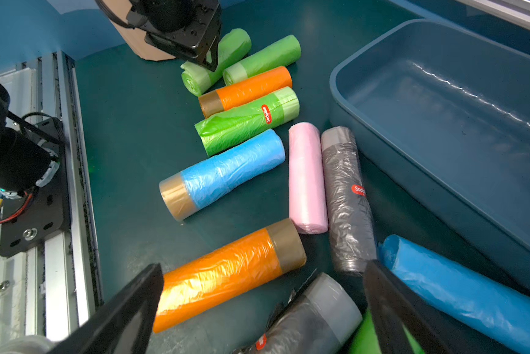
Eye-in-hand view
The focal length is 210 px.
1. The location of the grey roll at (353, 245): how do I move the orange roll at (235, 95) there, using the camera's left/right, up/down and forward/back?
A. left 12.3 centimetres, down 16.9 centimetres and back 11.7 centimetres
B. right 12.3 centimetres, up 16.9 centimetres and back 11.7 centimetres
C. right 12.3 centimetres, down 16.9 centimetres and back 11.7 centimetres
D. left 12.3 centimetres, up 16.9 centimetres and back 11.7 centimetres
C
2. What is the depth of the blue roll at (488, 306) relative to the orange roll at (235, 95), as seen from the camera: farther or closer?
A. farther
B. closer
B
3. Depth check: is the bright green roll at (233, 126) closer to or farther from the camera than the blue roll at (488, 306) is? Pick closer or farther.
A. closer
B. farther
B
